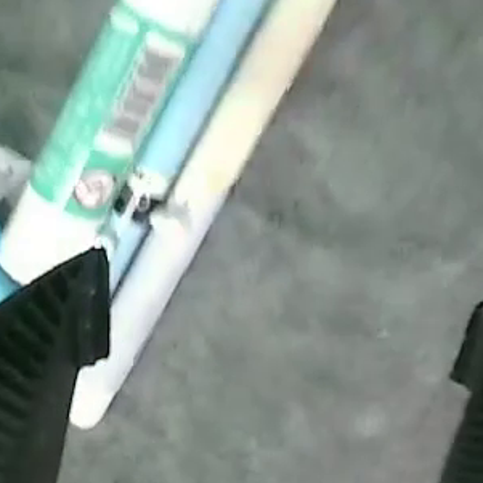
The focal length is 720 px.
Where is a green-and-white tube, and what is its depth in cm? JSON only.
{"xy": [150, 36], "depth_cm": 15.8}
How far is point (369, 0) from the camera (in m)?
0.16
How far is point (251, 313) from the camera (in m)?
0.19
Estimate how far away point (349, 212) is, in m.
0.18
